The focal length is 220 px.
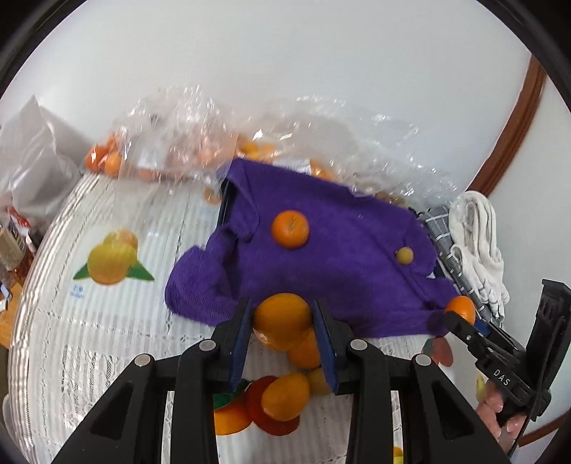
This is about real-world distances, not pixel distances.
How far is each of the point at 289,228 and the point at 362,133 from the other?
0.240 meters

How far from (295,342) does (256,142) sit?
266mm

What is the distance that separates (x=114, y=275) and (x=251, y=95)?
0.321m

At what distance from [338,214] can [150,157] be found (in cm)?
27.1

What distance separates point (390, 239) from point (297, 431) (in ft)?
0.974

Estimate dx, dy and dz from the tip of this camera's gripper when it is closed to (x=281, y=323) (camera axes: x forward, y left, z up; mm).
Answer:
(-26, 0, -2)

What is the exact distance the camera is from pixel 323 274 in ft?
0.765

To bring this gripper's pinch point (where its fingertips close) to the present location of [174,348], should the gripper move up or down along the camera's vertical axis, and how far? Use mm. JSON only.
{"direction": "down", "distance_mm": 43}

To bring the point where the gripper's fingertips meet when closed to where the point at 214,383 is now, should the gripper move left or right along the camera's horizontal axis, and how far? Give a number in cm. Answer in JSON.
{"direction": "left", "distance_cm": 2.4}

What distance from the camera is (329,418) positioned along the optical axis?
14.0 cm

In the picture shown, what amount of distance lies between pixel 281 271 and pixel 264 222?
66mm

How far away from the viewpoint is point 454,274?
1.079ft

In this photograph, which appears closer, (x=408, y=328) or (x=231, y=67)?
(x=408, y=328)

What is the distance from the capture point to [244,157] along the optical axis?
274 millimetres

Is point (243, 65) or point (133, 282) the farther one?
point (243, 65)

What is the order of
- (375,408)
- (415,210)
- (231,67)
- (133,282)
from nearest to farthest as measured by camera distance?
(375,408)
(133,282)
(231,67)
(415,210)

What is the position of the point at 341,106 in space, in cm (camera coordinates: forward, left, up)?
(29.0, -9.5, 22.7)

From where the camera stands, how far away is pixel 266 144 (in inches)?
11.14

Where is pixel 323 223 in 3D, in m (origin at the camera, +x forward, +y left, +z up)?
(0.292, -0.055, 0.034)

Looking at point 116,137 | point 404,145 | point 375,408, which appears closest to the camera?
point 375,408

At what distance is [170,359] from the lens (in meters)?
0.070

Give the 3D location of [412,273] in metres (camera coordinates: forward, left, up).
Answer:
(0.288, -0.196, -0.037)

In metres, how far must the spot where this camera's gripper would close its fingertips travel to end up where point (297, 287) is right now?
0.083

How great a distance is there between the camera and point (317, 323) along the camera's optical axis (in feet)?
0.328

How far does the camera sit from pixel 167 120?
21.2cm

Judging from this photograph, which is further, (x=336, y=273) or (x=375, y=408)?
(x=336, y=273)

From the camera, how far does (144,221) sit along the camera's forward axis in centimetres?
20.3
